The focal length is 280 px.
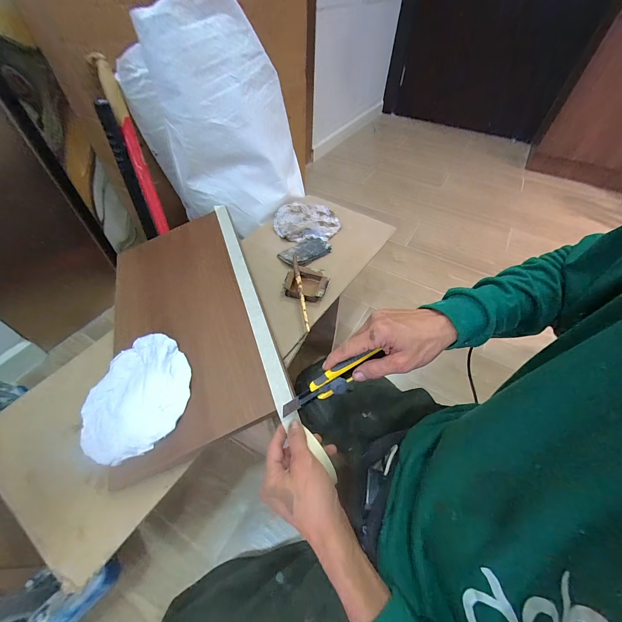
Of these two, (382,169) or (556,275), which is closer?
(556,275)

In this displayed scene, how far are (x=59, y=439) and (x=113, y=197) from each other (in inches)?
25.26

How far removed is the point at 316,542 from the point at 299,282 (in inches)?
16.59

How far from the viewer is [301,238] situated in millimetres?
716

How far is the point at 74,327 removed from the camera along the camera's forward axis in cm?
86.8

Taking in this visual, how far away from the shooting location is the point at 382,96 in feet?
7.425

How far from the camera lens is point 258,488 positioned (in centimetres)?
66.3

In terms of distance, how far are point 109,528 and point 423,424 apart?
0.444 metres

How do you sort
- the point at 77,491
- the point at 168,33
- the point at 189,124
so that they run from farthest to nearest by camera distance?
the point at 189,124, the point at 168,33, the point at 77,491

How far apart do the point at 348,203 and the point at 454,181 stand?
26.62 inches

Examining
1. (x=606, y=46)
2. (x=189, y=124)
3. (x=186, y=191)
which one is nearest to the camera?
(x=189, y=124)

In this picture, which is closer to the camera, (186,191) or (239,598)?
(239,598)

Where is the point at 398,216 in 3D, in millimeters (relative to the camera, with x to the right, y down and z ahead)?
(454, -494, 1466)

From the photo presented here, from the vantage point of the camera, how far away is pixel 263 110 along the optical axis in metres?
0.650

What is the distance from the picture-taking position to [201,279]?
0.595 m

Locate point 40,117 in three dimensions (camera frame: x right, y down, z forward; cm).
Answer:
(-57.0, -40.9, 59.5)

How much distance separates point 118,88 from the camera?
0.570m

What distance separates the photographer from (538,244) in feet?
4.386

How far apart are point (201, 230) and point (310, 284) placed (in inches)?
10.23

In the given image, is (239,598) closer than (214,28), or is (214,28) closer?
(239,598)

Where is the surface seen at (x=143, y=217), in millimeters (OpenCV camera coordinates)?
(-418, -233, 702)

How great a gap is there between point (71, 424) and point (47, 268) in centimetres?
58.0

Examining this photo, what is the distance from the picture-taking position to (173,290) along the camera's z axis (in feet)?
1.893
